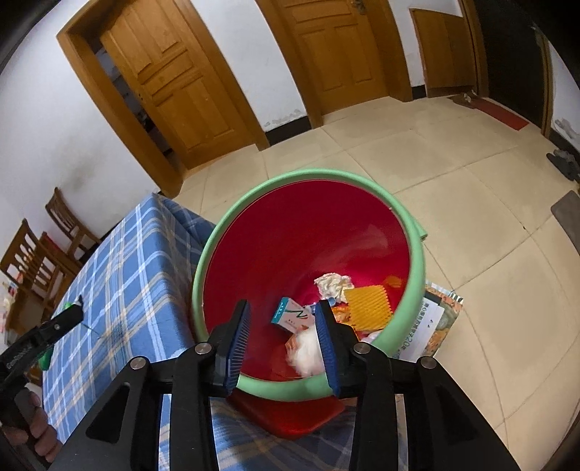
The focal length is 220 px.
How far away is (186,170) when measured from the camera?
2012mm

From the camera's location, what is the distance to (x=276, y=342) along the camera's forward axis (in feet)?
1.10

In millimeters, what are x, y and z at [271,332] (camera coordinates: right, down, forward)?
(-22, 136, 343)

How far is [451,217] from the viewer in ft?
2.29

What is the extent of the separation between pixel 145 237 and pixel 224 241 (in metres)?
0.13

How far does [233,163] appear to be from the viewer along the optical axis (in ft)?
5.41

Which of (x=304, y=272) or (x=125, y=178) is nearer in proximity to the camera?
(x=304, y=272)

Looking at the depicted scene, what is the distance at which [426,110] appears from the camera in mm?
1241

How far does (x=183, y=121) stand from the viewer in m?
1.58

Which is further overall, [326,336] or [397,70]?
[397,70]

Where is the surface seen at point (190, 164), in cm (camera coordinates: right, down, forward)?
(-91.6, -80.7, 192.6)

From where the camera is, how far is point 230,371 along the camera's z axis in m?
0.07

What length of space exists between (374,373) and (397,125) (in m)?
1.62

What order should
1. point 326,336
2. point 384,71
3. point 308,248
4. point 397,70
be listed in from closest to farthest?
point 326,336 < point 308,248 < point 397,70 < point 384,71

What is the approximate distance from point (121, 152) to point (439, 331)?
2.07 meters

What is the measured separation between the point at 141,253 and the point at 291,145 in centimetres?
144.5

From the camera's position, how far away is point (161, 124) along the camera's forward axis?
1577 millimetres
